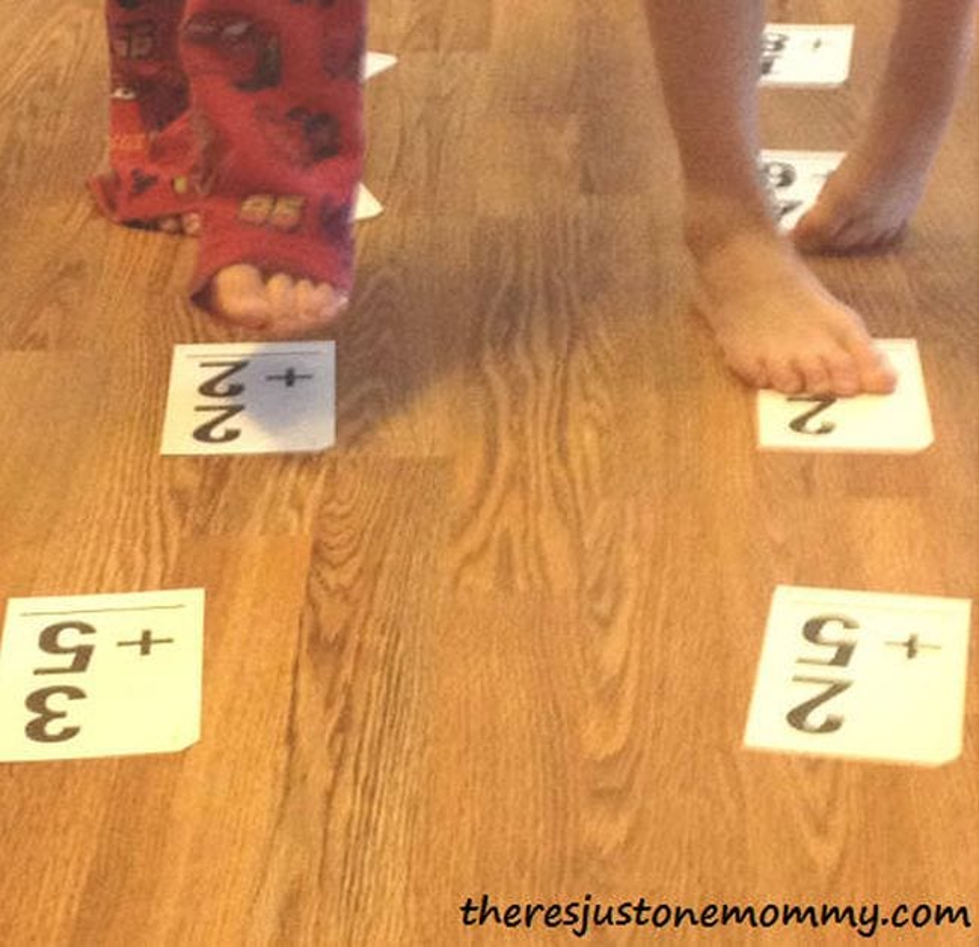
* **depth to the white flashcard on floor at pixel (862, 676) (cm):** 97.5
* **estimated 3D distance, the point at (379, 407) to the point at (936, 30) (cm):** 30.3
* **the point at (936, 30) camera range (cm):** 116.8
